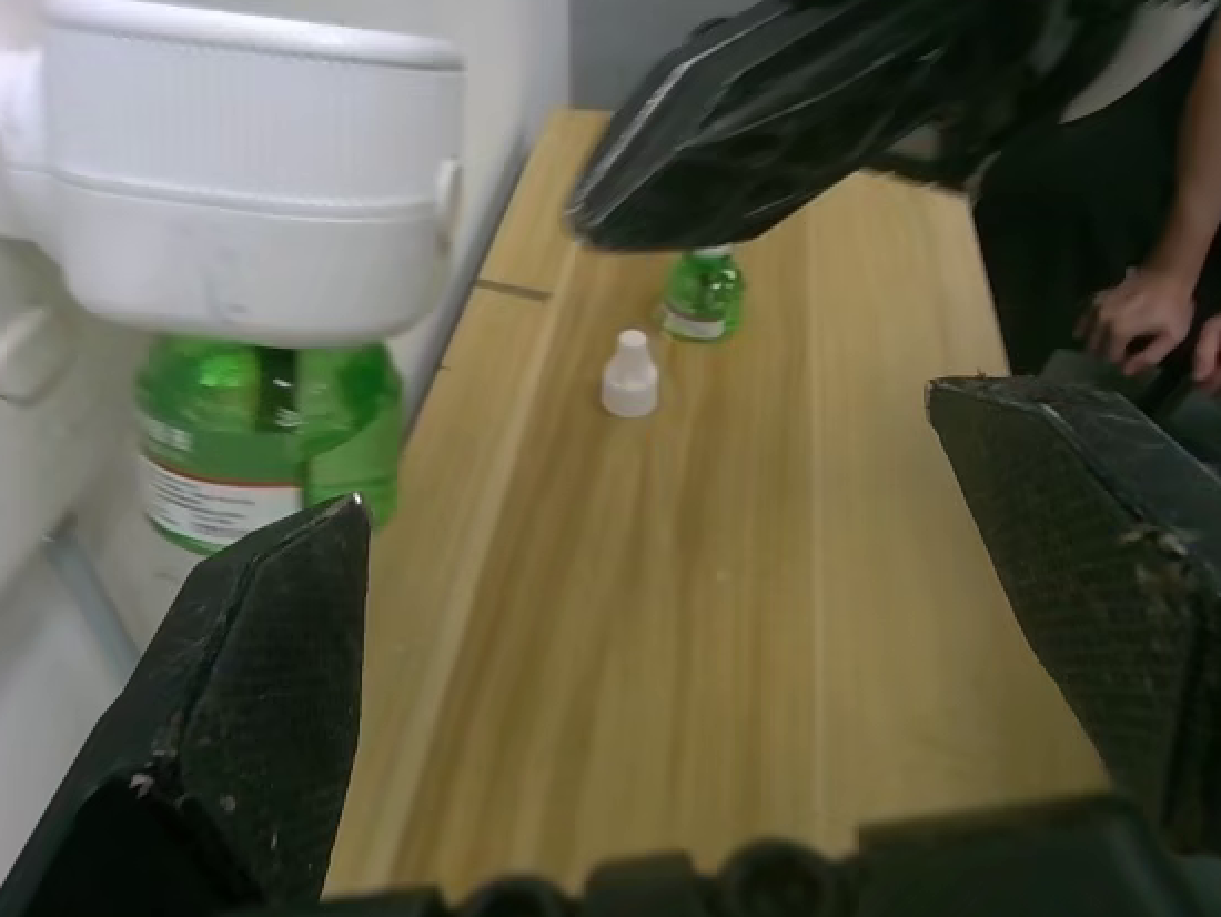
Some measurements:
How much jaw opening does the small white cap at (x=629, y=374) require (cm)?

2.6

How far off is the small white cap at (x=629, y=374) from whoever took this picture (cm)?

41.1

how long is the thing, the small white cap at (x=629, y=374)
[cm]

4.2

